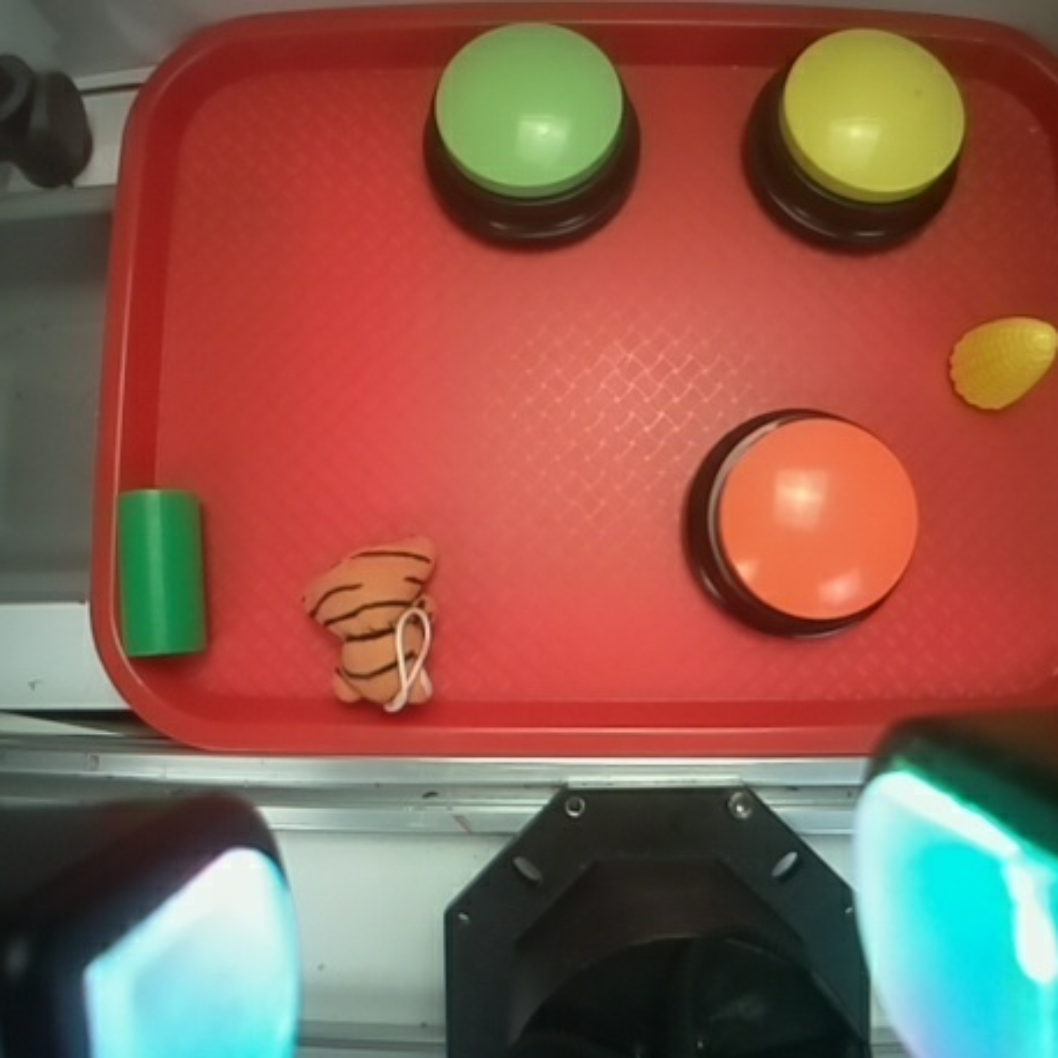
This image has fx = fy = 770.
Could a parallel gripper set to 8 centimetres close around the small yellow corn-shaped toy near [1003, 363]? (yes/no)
yes
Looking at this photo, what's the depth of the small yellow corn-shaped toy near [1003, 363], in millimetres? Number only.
275
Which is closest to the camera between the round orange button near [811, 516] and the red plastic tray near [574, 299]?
round orange button
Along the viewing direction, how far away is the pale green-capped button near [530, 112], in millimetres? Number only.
274
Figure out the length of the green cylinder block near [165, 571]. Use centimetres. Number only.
6.0
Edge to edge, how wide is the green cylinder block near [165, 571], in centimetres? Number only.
2.9
